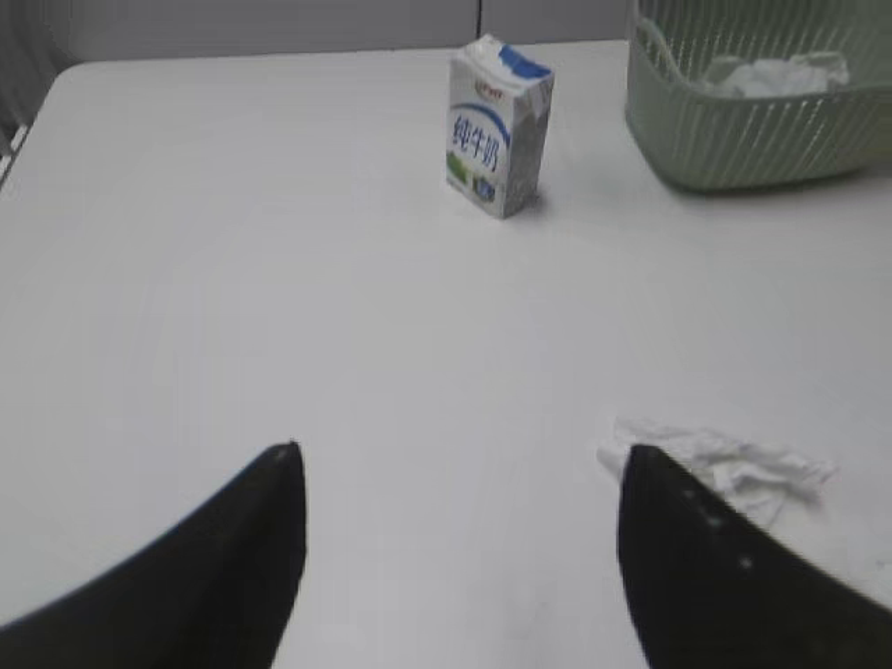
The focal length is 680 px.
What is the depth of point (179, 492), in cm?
37.1
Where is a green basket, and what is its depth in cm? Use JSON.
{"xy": [704, 140], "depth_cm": 47.8}
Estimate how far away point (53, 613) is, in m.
0.070
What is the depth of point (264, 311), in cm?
45.0
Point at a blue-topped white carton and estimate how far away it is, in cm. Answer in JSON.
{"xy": [499, 91], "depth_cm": 43.5}
